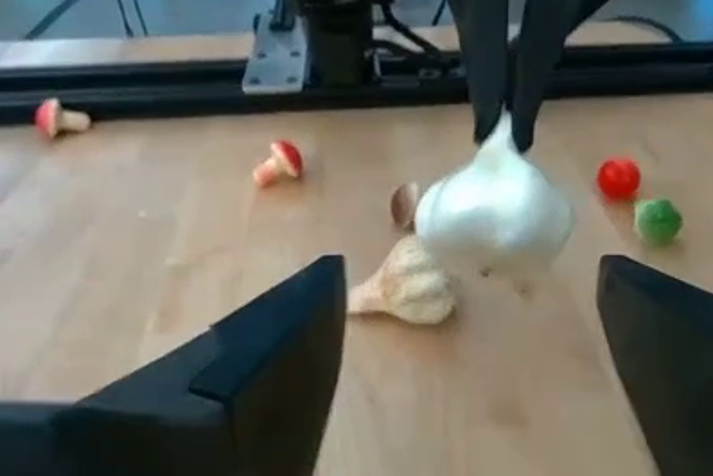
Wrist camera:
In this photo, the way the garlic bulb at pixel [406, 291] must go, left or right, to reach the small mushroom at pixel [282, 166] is left.
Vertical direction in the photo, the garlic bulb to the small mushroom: up.
